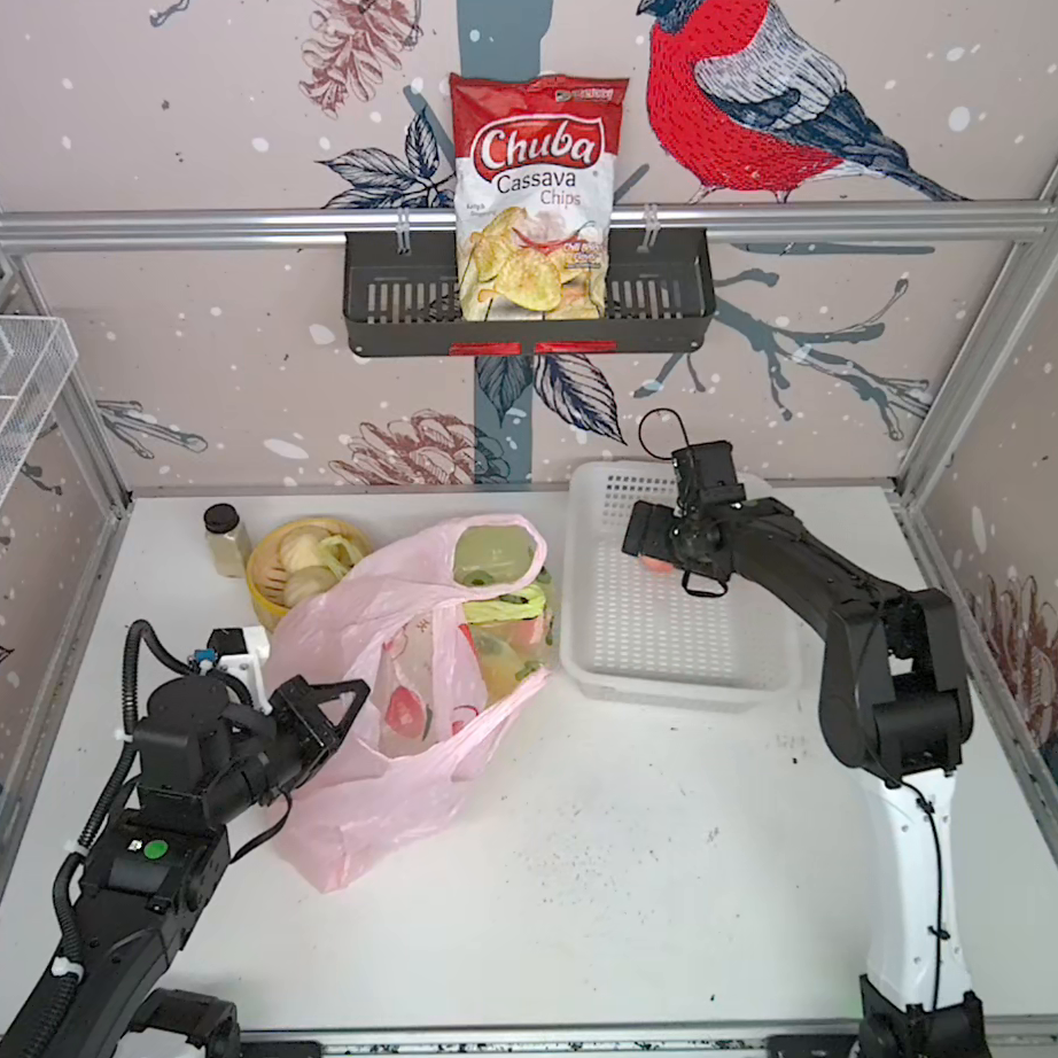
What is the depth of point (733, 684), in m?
1.007
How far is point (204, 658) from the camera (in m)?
0.707
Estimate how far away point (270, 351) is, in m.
1.116
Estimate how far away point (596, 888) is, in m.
0.865
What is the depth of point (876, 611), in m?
0.645
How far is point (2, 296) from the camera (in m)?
0.956
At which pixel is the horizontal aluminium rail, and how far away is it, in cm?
(818, 222), 95.5 cm
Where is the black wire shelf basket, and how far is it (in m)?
(402, 290), 0.958 m
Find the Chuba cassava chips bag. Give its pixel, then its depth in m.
(535, 232), 0.870 m
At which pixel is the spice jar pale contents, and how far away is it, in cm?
(224, 527), 106.3 cm
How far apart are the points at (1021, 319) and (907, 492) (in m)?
0.303
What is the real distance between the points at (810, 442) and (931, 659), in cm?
67.5
